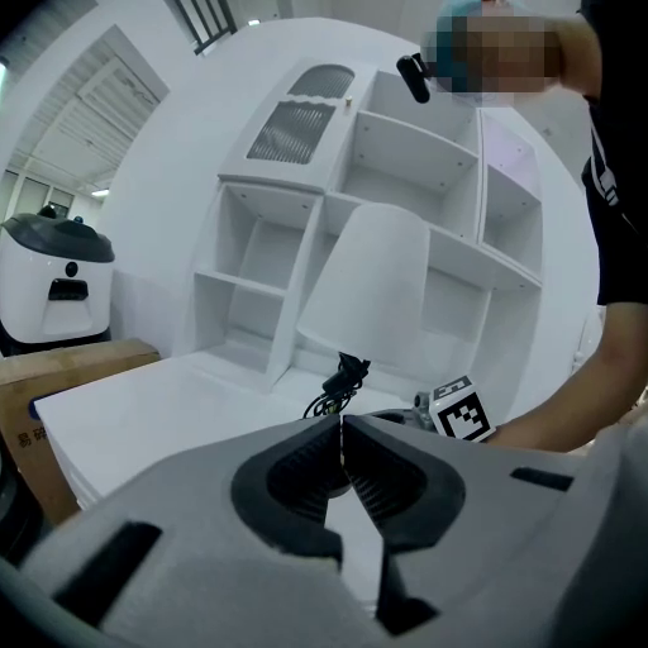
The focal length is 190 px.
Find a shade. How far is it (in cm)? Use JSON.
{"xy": [379, 284], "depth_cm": 18.2}
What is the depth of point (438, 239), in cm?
44.6
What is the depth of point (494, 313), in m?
0.63
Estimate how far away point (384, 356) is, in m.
0.18
